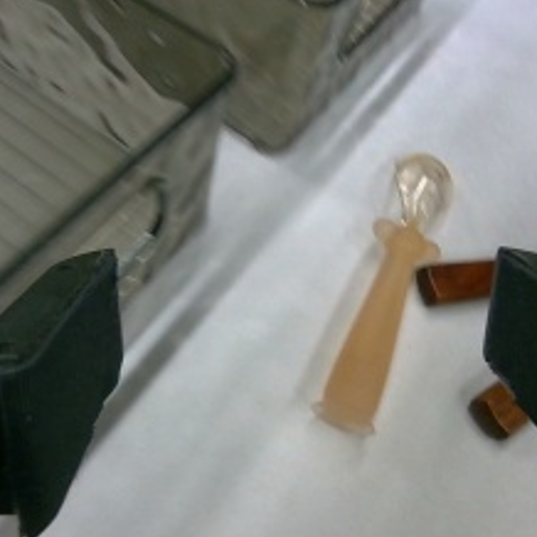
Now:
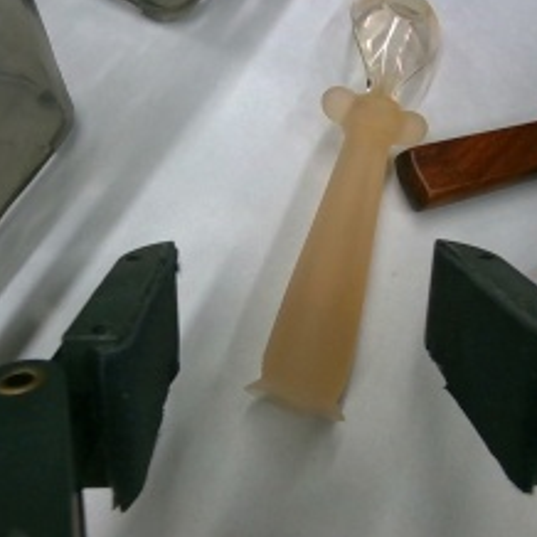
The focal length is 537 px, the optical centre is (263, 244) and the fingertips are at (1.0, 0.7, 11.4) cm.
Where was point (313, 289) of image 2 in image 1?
[360, 347]
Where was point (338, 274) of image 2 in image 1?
[376, 341]
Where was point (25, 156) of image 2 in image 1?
[180, 236]
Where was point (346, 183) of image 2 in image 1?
[385, 282]
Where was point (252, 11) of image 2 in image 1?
[327, 154]
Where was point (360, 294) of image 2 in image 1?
[389, 356]
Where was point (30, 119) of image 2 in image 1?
[191, 213]
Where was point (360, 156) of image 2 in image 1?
[396, 265]
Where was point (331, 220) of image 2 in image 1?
[374, 304]
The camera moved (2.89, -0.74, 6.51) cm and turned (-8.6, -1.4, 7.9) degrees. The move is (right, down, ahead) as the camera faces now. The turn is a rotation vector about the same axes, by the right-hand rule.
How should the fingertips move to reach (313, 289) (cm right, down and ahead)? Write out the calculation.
Same point in image 1: (360, 347)
Lens distortion: small
Without the rotation = (360, 347) rotated by (8.6, 1.4, -7.9) degrees = (380, 251)
Shift in x = 380 - 313 = 67 px
Pixels from centre = 380 - 263 = 117 px
Depth = (focal length · move right - pixels from centre · move ahead) / shift = (537 · 2.89 - 117 · 6.51) / 67 = (1551.93 - 761.67) / 67 = 790.26 / 67 = 11.8 cm
Right of the camera = (x - centre x) · depth / focal length = (313 - 263) · 11.8 / 537 = 1.1 cm
Down from the camera = (y - centre y) · depth / focal length = (289 - 244) · 11.8 / 537 = 1.0 cm
From the fingertips = (right, down, depth) - fingertips = (1.1, 1.0, 11.8) - (1.0, 0.7, 11.4) = (0.1, 0.3, 0.4) cm
Between the fingers? yes
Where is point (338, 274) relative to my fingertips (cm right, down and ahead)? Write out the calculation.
Same point in image 1: (376, 341)
Lens distortion: small
Without the rotation = (376, 341) rotated by (8.6, 1.4, -7.9) degrees = (395, 243)
Shift in x = 395 - 338 = 57 px
Pixels from centre = 395 - 263 = 132 px
Depth = (focal length · move right - pixels from centre · move ahead) / shift = (537 · 2.89 - 132 · 6.51) / 57 = (1551.93 - 859.32) / 57 = 692.61 / 57 = 12.2 cm
Right of the camera = (x - centre x) · depth / focal length = (338 - 263) · 12.2 / 537 = 1.7 cm
Down from the camera = (y - centre y) · depth / focal length = (274 - 244) · 12.2 / 537 = 0.7 cm
From the fingertips = (right, down, depth) - fingertips = (1.7, 0.7, 12.2) - (1.0, 0.7, 11.4) = (0.7, 0.0, 0.8) cm
Between the fingers? maybe
